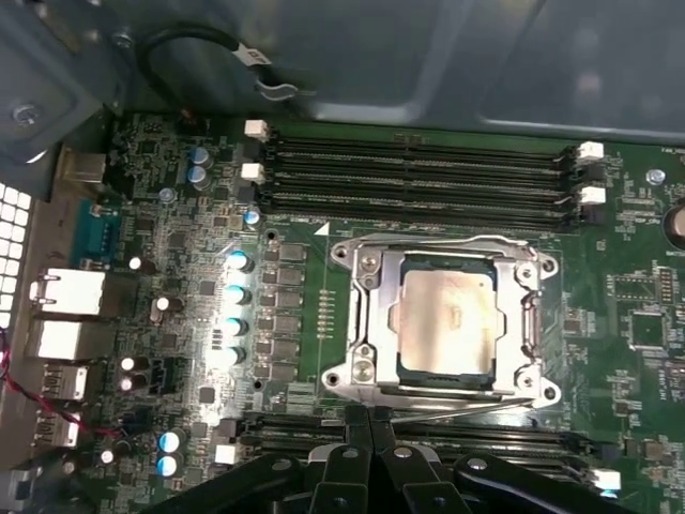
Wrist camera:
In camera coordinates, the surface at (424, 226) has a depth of 19.3 cm.
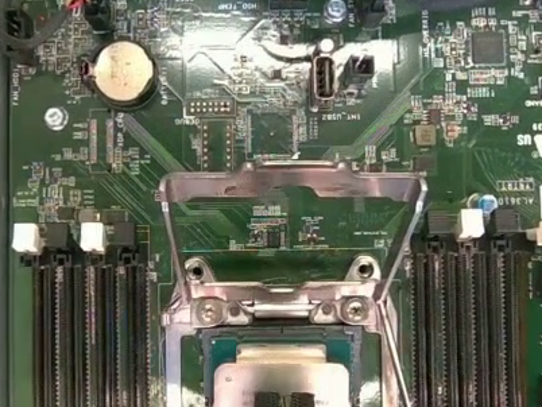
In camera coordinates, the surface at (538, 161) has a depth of 18.2 cm.
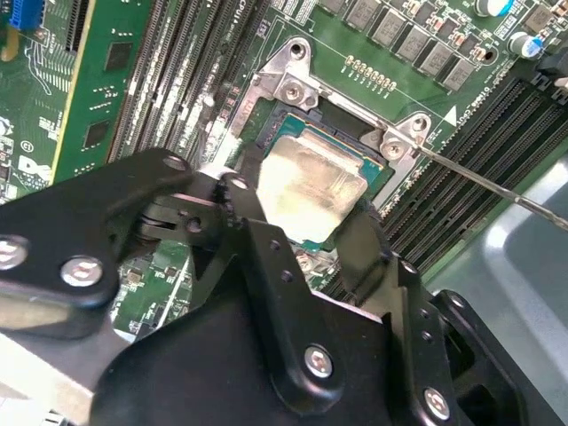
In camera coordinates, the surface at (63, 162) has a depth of 11.7 cm.
